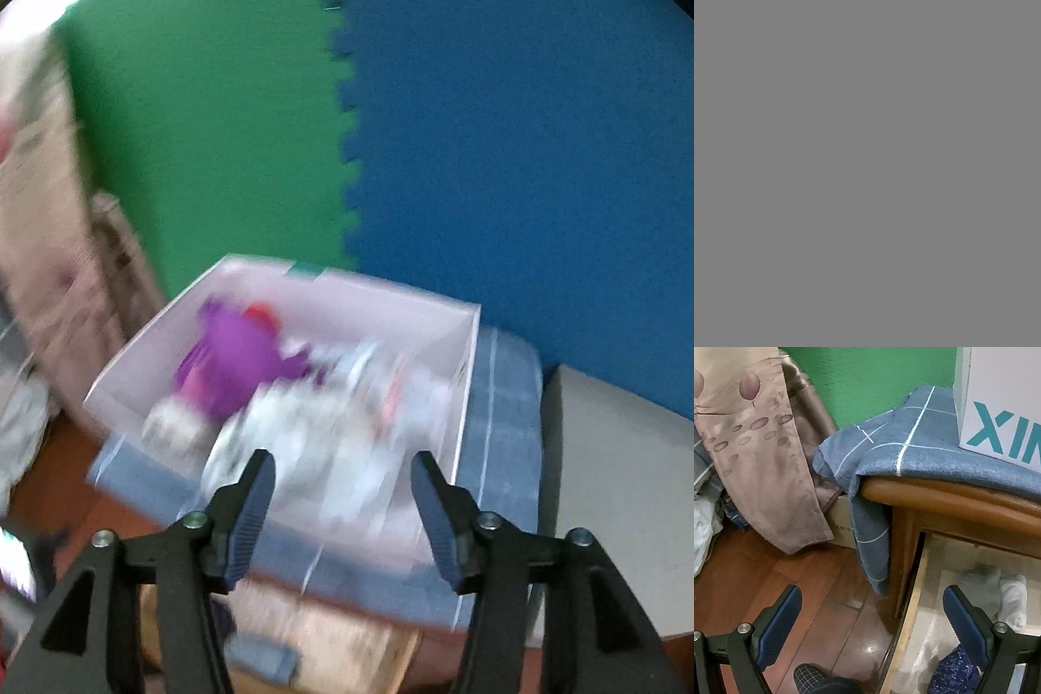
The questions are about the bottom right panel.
[request] Depth to the surface at (897, 654), please. (Unit: mm) Format: JSON
[reply] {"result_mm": 178}
[request] Say the depth of the surface at (1017, 544). (Unit: mm) Format: JSON
[reply] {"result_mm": 164}
[request] Is the surface at (861, 604) nearer to the camera than the surface at (986, 437), or the other way round? Format: JSON
[reply] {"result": "surface at (986, 437)"}
[request] Depth comparison between the surface at (776, 634) and the surface at (826, 634): which is farther? Format: JSON
[reply] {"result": "surface at (826, 634)"}
[request] What distance separates the surface at (746, 639) from the camera, in mm? Format: JSON
[reply] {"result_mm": 59}
[request] Measure how far the surface at (986, 437) and the surface at (897, 654) are from each other. (Unit: mm) Format: JSON
[reply] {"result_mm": 229}
[request] How far apart are the surface at (826, 634) and the surface at (746, 639) in real space, point to point, in mm? Format: JSON
[reply] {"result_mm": 517}
